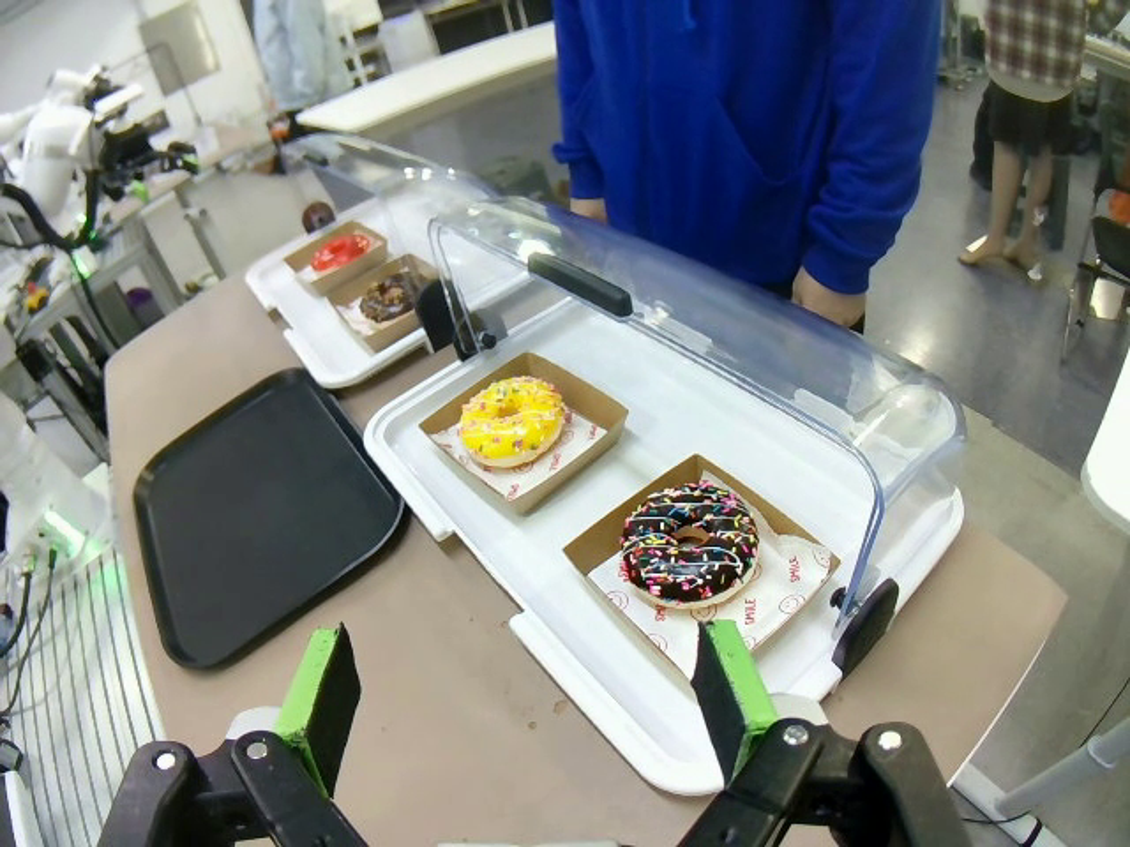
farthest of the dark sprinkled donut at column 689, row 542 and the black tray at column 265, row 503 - The black tray.
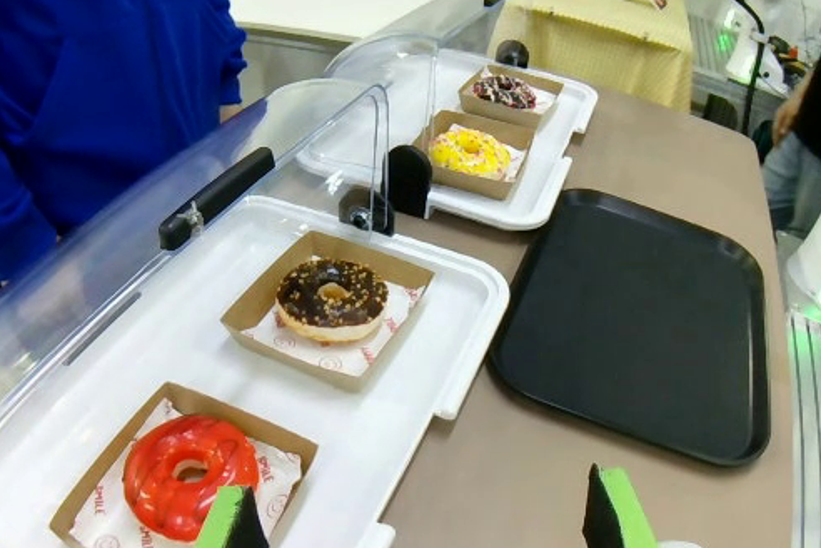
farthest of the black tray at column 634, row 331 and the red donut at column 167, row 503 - The black tray.
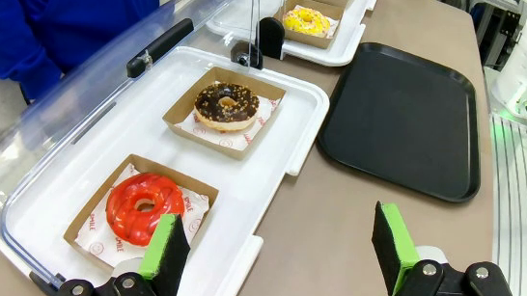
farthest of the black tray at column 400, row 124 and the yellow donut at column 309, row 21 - The yellow donut.
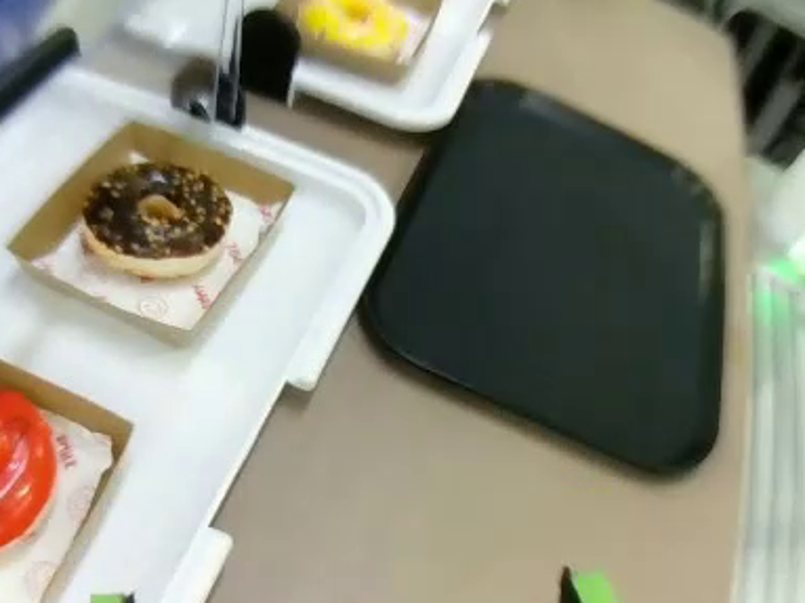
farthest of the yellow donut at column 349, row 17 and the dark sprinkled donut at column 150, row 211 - The yellow donut.
